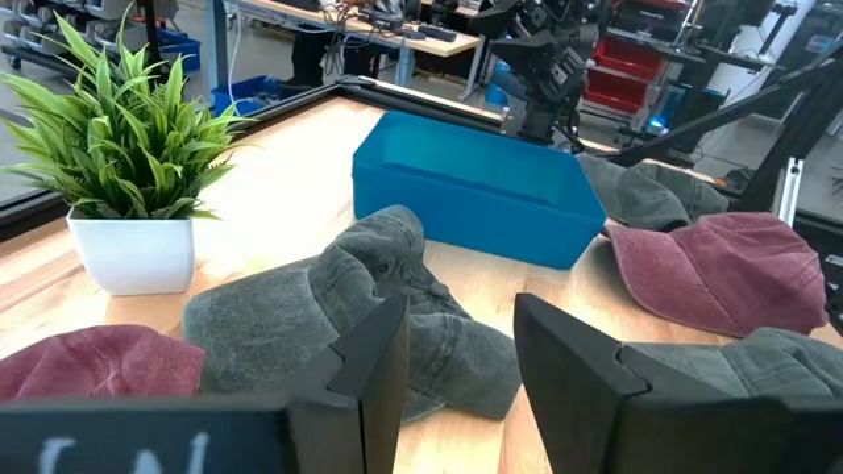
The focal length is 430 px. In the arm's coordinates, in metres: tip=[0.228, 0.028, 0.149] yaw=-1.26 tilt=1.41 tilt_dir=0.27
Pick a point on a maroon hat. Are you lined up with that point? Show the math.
Maroon hat: at (725, 275)
Going straight down, the gripper lands: below the picture
Offset right in the picture ~ 0.319 m
Offset up in the picture ~ 0.266 m
Picture right, in the arm's axes = (cos(yaw), sin(yaw)) = (cos(-1.26), sin(-1.26)) = (0.306, -0.952)
Picture up, in the arm's axes = (-sin(yaw), cos(yaw)) = (0.952, 0.306)
Move = offset right * picture right + offset up * picture up = 0.319 * (0.306, -0.952) + 0.266 * (0.952, 0.306) = (0.351, -0.222) m
New position = tip + move = (0.228, 0.028) + (0.351, -0.222) = (0.579, -0.194) m
Distance to move = sqrt(0.351**2 + (-0.222)**2) = 0.415 m
Lined up (within 0.02 m)? 0.415 >= 0.02, so no
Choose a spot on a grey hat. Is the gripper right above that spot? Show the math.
Grey hat: at (268, 317)
Going straight down, the gripper lands: below the picture
Offset right in the picture ~ -0.085 m
Offset up in the picture ~ 0.126 m
Picture right, in the arm's axes = (cos(yaw), sin(yaw)) = (cos(-1.26), sin(-1.26)) = (0.306, -0.952)
Picture up, in the arm's axes = (-sin(yaw), cos(yaw)) = (0.952, 0.306)
Move = offset right * picture right + offset up * picture up = -0.085 * (0.306, -0.952) + 0.126 * (0.952, 0.306) = (0.094, 0.119) m
New position = tip + move = (0.228, 0.028) + (0.094, 0.119) = (0.322, 0.147) m
Distance to move = sqrt(0.094**2 + 0.119**2) = 0.152 m
Lined up (within 0.02 m)? 0.152 >= 0.02, so no
